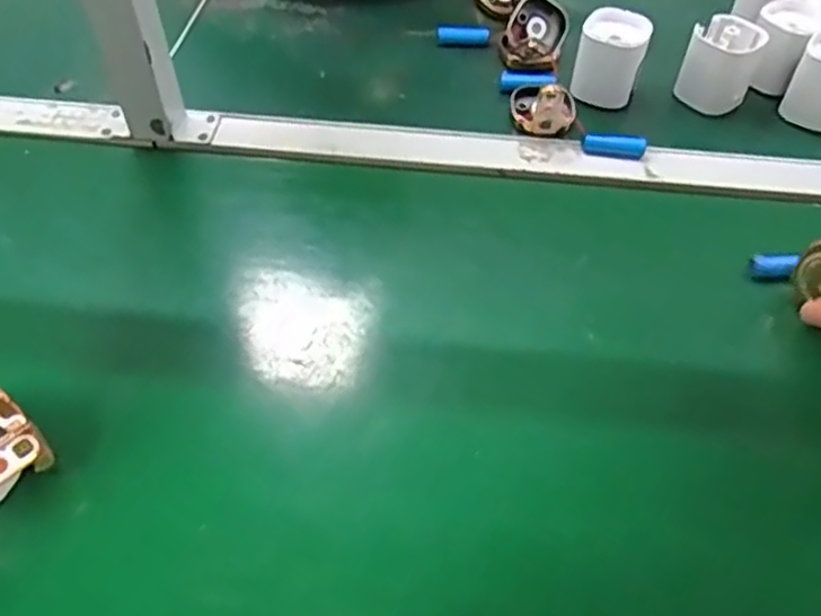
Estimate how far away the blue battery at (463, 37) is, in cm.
70.9
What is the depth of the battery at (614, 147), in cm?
60.5
